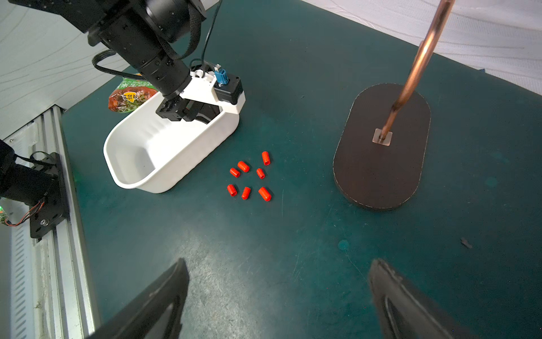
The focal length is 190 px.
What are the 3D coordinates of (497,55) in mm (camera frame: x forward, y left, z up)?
(335, -394, 182)

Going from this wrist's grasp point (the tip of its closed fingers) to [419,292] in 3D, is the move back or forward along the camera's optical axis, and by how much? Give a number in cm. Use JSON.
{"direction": "back", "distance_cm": 2.7}

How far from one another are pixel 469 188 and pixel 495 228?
0.053m

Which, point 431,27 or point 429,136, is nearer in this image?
point 431,27

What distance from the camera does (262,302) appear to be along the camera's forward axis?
0.262 meters

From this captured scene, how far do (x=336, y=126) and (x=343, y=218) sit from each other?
6.46 inches

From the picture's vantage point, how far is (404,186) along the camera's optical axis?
274 mm

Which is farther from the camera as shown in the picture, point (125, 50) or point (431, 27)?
point (125, 50)

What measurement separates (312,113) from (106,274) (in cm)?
46.0

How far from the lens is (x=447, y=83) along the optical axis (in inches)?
14.09

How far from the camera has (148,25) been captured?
0.234 meters

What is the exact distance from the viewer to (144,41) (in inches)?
9.52

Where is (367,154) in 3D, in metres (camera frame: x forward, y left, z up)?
(0.306, -0.147, 0.017)

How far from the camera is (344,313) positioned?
0.787ft

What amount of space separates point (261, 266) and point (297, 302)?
0.214ft

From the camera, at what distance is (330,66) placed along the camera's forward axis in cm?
44.0

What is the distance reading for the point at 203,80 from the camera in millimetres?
292

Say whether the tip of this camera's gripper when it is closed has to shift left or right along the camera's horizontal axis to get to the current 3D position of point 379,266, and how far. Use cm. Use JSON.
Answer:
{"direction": "right", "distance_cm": 4.6}

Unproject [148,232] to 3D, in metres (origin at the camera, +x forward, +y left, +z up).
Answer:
(0.343, 0.230, -0.112)

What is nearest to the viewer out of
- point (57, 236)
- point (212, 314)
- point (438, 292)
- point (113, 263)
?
point (438, 292)

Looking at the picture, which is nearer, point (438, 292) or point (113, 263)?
point (438, 292)

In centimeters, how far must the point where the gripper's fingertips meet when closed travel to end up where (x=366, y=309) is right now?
21.6

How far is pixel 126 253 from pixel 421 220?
1.569 feet

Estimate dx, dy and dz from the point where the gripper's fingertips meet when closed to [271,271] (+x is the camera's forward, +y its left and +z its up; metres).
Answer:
(0.182, 0.006, -0.092)

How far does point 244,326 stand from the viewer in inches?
10.00

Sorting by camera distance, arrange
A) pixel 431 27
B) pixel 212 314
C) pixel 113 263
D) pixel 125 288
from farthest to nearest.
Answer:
pixel 113 263 > pixel 125 288 > pixel 212 314 > pixel 431 27

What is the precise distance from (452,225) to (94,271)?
57.0cm
